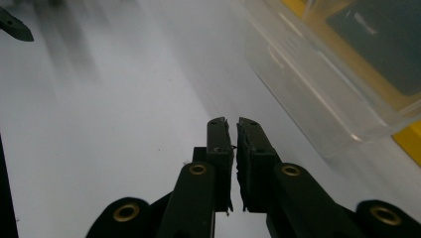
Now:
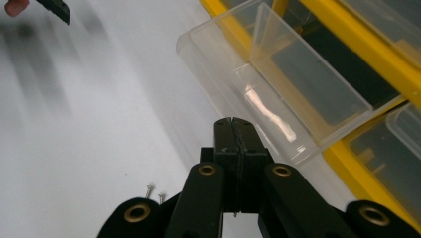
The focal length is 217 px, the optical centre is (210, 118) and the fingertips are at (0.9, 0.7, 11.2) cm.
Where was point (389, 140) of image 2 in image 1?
out of view
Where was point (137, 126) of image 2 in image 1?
[170, 98]
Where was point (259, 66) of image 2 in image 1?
[312, 31]
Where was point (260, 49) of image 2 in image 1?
[313, 11]
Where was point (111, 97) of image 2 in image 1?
[142, 67]
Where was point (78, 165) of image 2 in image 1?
[108, 138]
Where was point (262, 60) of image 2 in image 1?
[315, 23]
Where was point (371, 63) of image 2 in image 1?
out of view
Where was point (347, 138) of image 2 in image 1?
out of view
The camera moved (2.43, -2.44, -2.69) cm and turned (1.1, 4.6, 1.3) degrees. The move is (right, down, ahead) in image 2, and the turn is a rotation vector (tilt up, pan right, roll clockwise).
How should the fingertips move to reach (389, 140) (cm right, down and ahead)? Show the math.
Same point in image 1: out of view, so can't triangulate
Depth by eye ≈ 17.4 cm
Right of the camera ≈ 14.6 cm
Down from the camera ≈ 1.8 cm
From the fingertips = (right, down, depth) − fingertips = (14.6, 1.8, 17.4) − (0.9, 0.7, 11.2) = (13.7, 1.1, 6.2) cm
Between the fingers? no
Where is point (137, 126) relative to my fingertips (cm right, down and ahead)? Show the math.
Same point in image 1: (170, 98)
Lens distortion: small
With the camera's turn undone = (170, 98) rotated by (-1.1, -4.6, -1.3) degrees = (151, 103)
Shift in y = 103 − 126 = -23 px
Pixels from centre = 103 − 118 = -15 px
Depth = (focal length × move down − pixels from centre × move ahead) / shift = (217 × (-2.44) − (-15) × (-2.69)) / (-23) = (-529.48 − 40.35) / (-23) = -569.83 / (-23) = 24.8 cm
Right of the camera = (x − centre x) × depth / focal length = (137 − 210) × 24.8 / 217 = -8.3 cm
Down from the camera = (y − centre y) × depth / focal length = (126 − 118) × 24.8 / 217 = 0.9 cm
From the fingertips = (right, down, depth) − fingertips = (-8.3, 0.9, 24.8) − (0.9, 0.7, 11.2) = (-9.2, 0.2, 13.6) cm
Between the fingers? no
